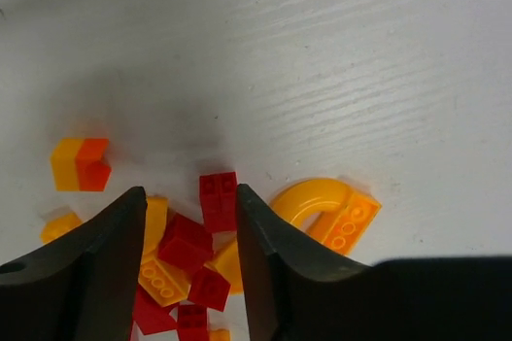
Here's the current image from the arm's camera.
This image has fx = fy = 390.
1. If you tore the picture into two strips with a vertical tear separating the yellow brick @ (62, 157) from the small red lego @ (192, 329), which strip would the yellow brick @ (62, 157) be on, the right or left strip?
Left.
2. Would nudging the camera rightward bring the yellow brick @ (62, 157) closer to the middle of the view?
No.
3. If the photo is rotated 90 degrees clockwise, which ends up farther right: the small red lego @ (192, 329) or the yellow brick @ (62, 157)?
The yellow brick.
